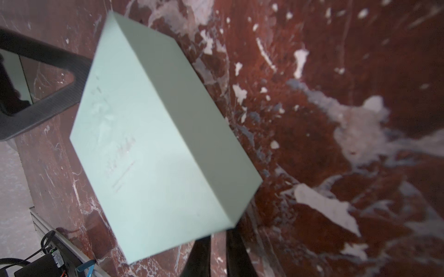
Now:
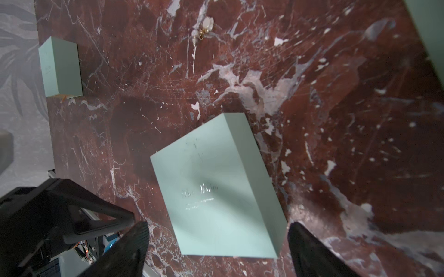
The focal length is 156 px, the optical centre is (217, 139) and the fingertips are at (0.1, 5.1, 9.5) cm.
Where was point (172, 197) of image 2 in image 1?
[98, 180]
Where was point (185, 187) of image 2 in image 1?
[106, 158]
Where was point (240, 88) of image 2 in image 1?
[164, 8]
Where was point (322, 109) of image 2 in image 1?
out of view
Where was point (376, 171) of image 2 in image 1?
[375, 31]
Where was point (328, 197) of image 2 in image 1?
[309, 113]
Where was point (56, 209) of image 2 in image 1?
out of view
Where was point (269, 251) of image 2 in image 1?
[220, 216]
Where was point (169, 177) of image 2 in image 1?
[90, 153]
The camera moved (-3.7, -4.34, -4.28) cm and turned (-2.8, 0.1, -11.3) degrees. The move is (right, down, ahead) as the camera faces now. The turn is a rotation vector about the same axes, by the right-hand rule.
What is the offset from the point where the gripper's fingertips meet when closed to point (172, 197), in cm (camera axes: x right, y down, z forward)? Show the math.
In image 1: (98, 180)
Lens distortion: small
Corrected for the turn = (98, 180) rotated by (2.8, -0.1, 11.3) degrees = (94, 148)
Shift in x = 94 - 172 = -78 px
Pixels from centre = 94 - 217 = -123 px
Depth = (focal length × move right - pixels from centre × move ahead) / shift = (156 × (-3.7) - (-123) × (-4.28)) / (-78) = (-577.2 - 526.44) / (-78) = -1103.64 / (-78) = 14.1 cm
Right of the camera ≈ -4.0 cm
Down from the camera ≈ 4.9 cm
From the fingertips = (right, down, depth) - fingertips = (-4.0, 4.9, 14.1) - (0.1, 5.1, 9.5) = (-4.1, -0.2, 4.6) cm
Would the fingertips close on that exact spot? no
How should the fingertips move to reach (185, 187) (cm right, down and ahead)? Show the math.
In image 1: (106, 158)
Lens distortion: small
Corrected for the turn = (106, 158) rotated by (2.8, -0.1, 11.3) degrees = (105, 128)
Shift in x = 105 - 185 = -80 px
Pixels from centre = 105 - 217 = -112 px
Depth = (focal length × move right - pixels from centre × move ahead) / shift = (156 × (-3.7) - (-112) × (-4.28)) / (-80) = (-577.2 - 479.36) / (-80) = -1056.56 / (-80) = 13.2 cm
Right of the camera ≈ -2.7 cm
Down from the camera ≈ 3.8 cm
From the fingertips = (right, down, depth) - fingertips = (-2.7, 3.8, 13.2) - (0.1, 5.1, 9.5) = (-2.8, -1.3, 3.7) cm
Would the fingertips close on that exact spot? no
